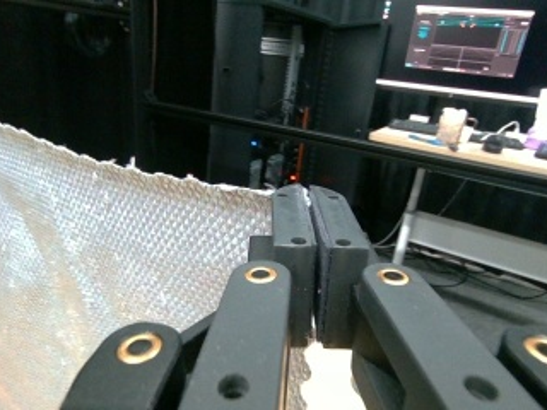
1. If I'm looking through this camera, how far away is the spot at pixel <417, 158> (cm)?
95.4 centimetres
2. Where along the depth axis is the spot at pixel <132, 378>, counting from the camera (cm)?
5.2 centimetres
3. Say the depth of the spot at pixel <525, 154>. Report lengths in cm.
110.3 centimetres
